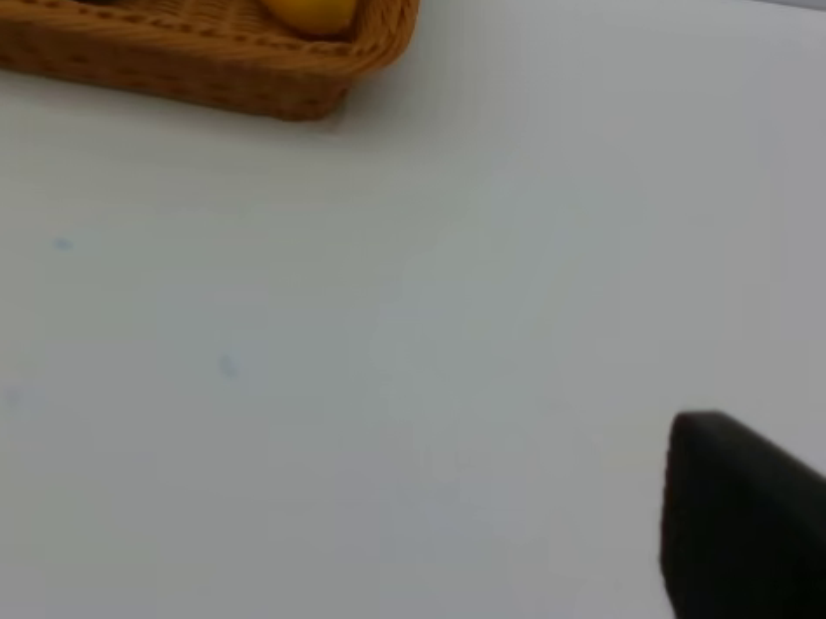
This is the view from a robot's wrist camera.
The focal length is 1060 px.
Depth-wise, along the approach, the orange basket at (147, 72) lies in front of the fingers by 17.0 in.
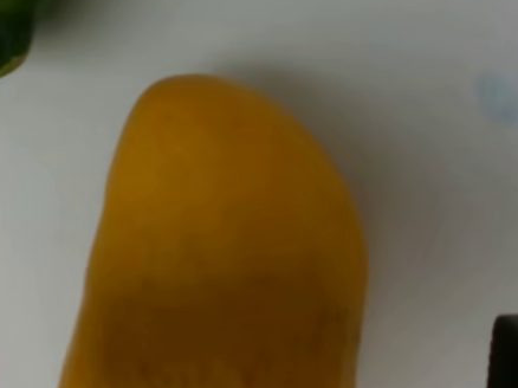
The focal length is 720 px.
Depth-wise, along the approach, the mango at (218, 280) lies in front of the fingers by 0.7 in.
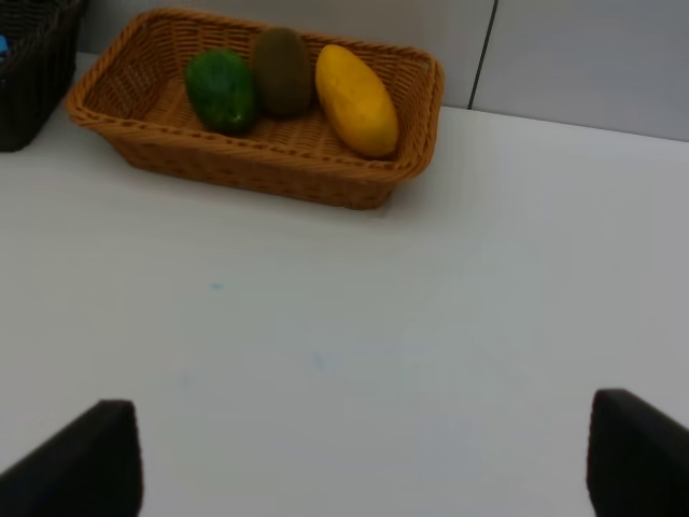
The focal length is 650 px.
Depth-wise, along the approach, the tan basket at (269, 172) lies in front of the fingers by 16.7 in.
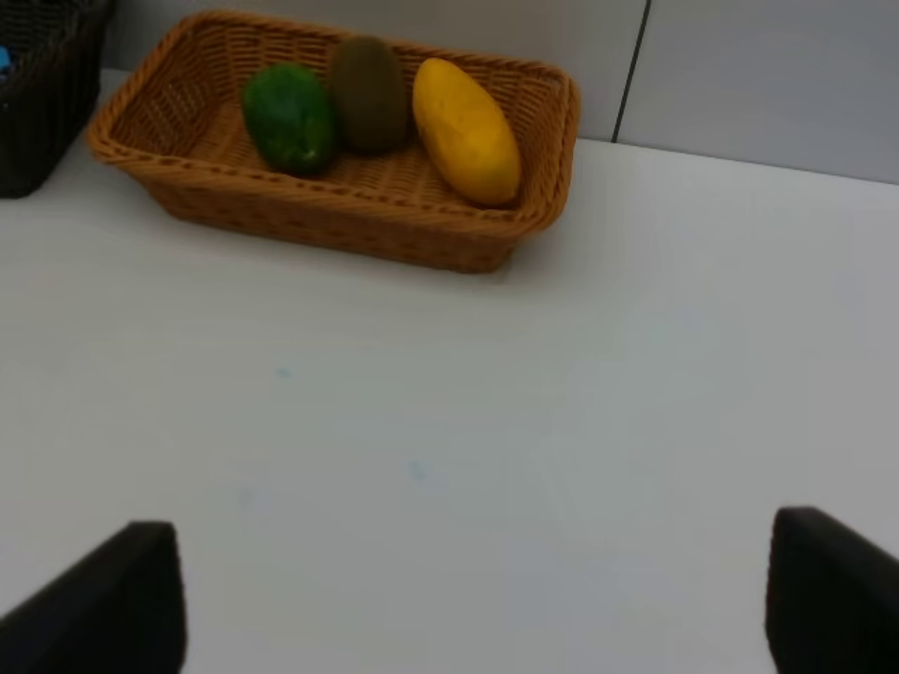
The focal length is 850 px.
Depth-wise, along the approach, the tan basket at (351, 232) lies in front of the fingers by 16.9 in.
